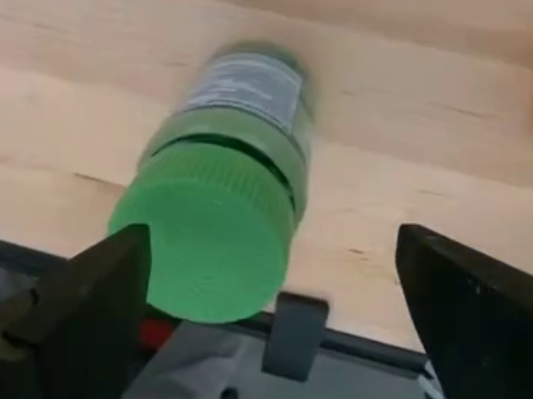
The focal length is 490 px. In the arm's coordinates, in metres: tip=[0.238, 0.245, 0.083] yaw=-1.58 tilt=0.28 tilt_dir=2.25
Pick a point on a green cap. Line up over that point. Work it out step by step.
Green cap: at (208, 199)
Where the gripper would land: (287, 216)
Offset right in the picture ≈ -0.018 m
Offset up in the picture ≈ 0.008 m
Picture right, in the arm's axes = (cos(yaw), sin(yaw)) = (cos(-1.58), sin(-1.58)) = (-0.009, -1.000)
Picture up, in the arm's axes = (-sin(yaw), cos(yaw)) = (1.000, -0.009)
Move = offset right × picture right + offset up × picture up = -0.018 × (-0.009, -1.000) + 0.008 × (1.000, -0.009) = (0.008, 0.018) m
Target = tip + move = (0.238, 0.245) + (0.008, 0.018) = (0.246, 0.263) m
Length of the move = √(0.008² + 0.018²) = 0.01970 m
Already lined up (within 0.02 m)? 0.01970 < 0.02, so yes
